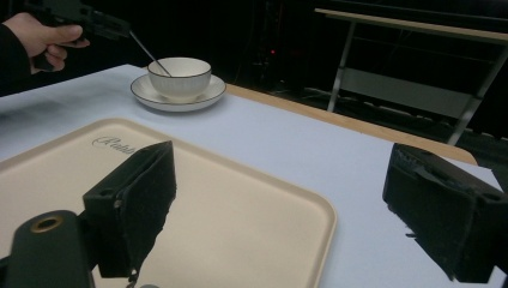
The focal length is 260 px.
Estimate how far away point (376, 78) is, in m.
1.64
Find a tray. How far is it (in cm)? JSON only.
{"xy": [246, 235], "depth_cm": 26.5}
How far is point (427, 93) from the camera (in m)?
1.54
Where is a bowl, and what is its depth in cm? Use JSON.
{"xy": [182, 87], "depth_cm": 44.9}
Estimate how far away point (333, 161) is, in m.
0.39
